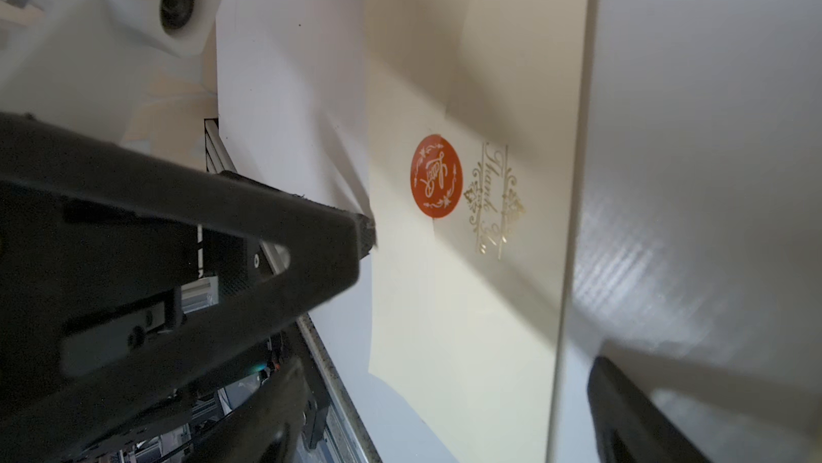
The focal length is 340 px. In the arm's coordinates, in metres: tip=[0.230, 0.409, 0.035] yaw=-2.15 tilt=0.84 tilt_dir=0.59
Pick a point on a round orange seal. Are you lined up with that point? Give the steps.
Round orange seal: pixel (436, 168)
Spot straight below the gripper: (513, 333)
Error right in the image: about -0.038 m
Error up in the image: about 0.051 m
Image right, in the arm's axes = (cos(yaw), sin(yaw)) = (cos(-2.15), sin(-2.15)) = (-0.547, -0.837)
Image up, in the arm's axes = (-sin(yaw), cos(yaw)) = (0.837, -0.547)
Move = error right * image right + error up * image up = -0.038 * (-0.547, -0.837) + 0.051 * (0.837, -0.547) = (0.063, 0.004) m
Goal = tip + move = (0.230, 0.409) + (0.063, 0.004) = (0.293, 0.413) m
Length of the move = sqrt(0.063^2 + 0.004^2) = 0.063 m
Lined up (within 0.02 m)? 0.063 >= 0.02, so no
